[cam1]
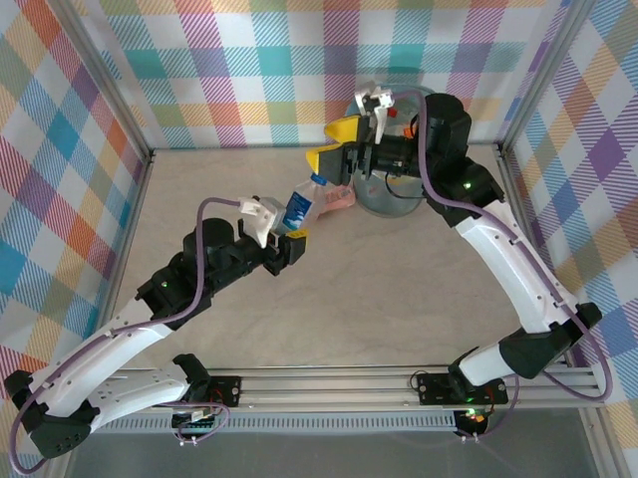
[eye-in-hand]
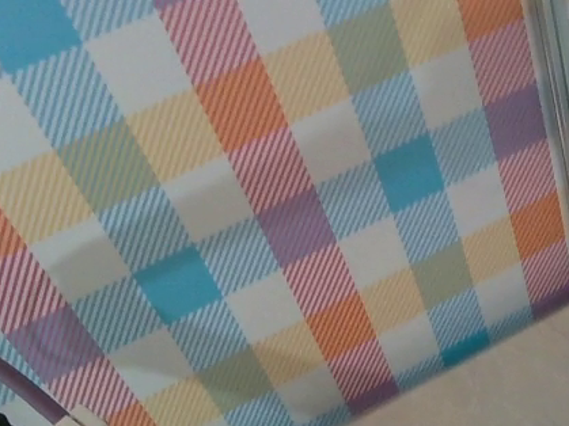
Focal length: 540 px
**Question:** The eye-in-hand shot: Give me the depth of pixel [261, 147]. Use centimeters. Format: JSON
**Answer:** {"answer_cm": 68.6}

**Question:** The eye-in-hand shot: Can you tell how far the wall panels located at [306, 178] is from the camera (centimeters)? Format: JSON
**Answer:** {"answer_cm": 70.8}

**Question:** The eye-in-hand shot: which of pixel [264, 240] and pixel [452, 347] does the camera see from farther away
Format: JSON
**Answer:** {"answer": "pixel [452, 347]"}

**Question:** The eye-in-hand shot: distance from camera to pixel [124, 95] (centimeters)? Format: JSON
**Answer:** {"answer_cm": 63.9}

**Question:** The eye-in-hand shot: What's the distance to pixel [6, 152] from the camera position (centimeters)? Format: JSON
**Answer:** {"answer_cm": 63.0}

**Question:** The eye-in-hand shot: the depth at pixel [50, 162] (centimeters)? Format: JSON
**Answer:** {"answer_cm": 64.2}

